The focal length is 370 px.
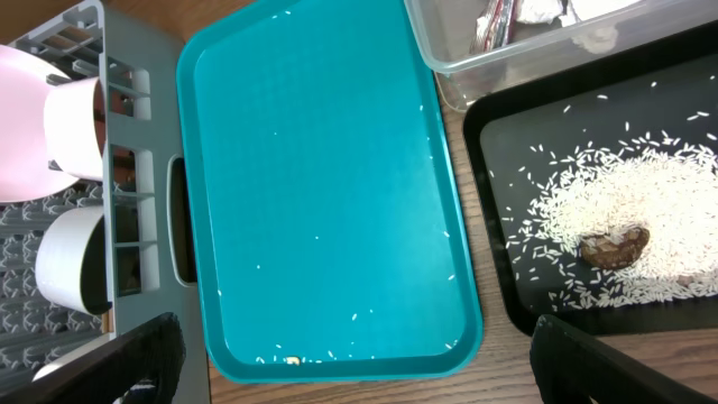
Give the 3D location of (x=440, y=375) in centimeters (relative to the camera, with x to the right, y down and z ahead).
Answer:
(7.1, 14.7, 30.4)

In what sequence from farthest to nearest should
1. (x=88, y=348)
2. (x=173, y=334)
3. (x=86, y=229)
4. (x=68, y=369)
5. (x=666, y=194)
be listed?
1. (x=88, y=348)
2. (x=86, y=229)
3. (x=666, y=194)
4. (x=173, y=334)
5. (x=68, y=369)

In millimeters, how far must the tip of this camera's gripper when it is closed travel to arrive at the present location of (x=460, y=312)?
246

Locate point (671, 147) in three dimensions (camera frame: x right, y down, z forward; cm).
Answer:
(23.0, -3.8, 26.3)

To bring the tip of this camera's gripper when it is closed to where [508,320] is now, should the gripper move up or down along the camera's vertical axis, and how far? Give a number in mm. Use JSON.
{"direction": "down", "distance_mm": 65}

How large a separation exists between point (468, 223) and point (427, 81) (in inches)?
5.24

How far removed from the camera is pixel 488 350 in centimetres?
30.5

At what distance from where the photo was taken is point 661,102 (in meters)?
0.267

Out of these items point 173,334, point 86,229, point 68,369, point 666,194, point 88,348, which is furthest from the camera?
point 88,348

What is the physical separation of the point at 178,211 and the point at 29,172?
7.35 inches

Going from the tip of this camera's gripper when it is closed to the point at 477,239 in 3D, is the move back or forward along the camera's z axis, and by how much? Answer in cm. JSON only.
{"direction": "forward", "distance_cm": 21.8}

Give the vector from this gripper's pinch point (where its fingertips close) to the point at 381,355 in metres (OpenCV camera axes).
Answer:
(0.025, 0.110, 0.244)

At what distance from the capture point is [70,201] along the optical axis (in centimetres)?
51.3

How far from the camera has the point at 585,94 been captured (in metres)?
0.286

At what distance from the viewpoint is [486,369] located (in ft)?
1.000

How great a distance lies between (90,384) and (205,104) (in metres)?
0.432

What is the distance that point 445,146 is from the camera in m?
0.316

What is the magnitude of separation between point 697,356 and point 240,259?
0.402m

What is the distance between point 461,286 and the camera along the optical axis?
31.4 cm

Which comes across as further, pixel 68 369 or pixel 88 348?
pixel 88 348

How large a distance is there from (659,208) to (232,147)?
404 mm

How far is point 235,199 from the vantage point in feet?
1.371

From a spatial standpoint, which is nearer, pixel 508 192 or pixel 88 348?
pixel 508 192

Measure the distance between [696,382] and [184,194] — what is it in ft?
1.625

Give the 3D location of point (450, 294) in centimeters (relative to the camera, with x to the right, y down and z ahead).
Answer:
(8.3, 8.2, 31.8)

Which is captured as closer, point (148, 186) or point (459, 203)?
point (459, 203)

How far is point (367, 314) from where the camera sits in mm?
347
